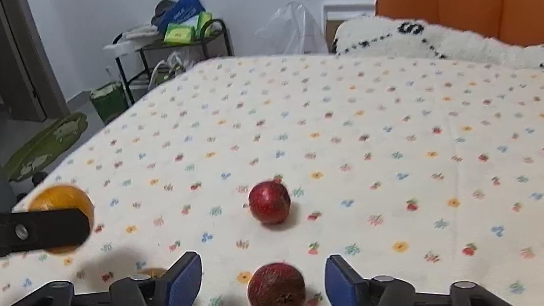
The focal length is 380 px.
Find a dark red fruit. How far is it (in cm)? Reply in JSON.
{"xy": [277, 292], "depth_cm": 15.1}
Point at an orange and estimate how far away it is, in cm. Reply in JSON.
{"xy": [62, 196], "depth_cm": 17.0}
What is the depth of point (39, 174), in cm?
181.3
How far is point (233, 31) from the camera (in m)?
1.789
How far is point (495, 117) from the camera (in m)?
0.258
